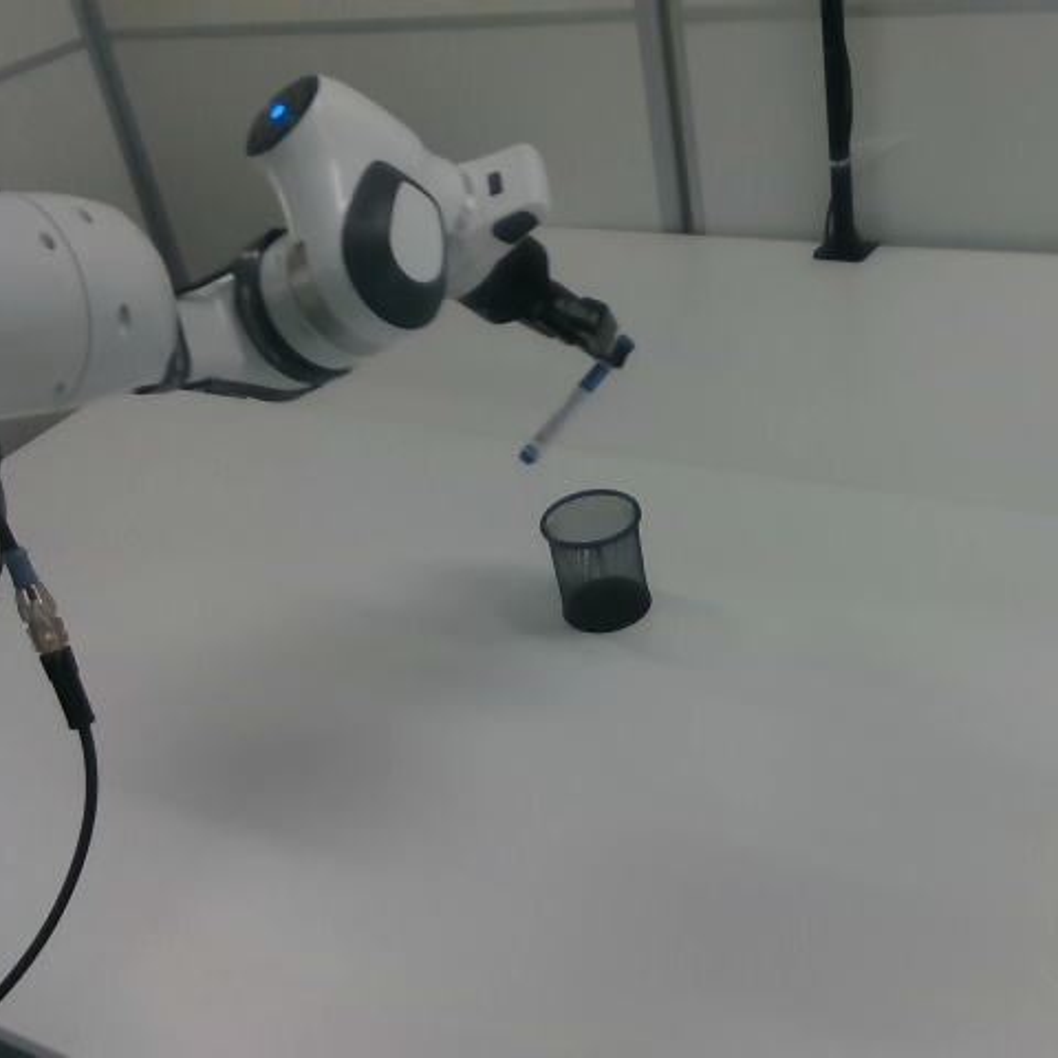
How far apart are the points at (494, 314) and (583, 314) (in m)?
0.07
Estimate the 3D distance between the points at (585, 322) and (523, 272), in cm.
6.2
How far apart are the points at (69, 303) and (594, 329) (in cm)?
46.1
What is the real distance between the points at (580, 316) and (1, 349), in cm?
49.1
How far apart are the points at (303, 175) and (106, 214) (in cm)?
19.8
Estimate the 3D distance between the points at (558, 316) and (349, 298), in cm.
22.7
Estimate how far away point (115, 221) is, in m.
0.68
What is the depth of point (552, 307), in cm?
103.4
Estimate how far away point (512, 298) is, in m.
1.01
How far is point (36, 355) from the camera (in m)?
0.64
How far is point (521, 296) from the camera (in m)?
1.02
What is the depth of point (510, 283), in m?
1.00
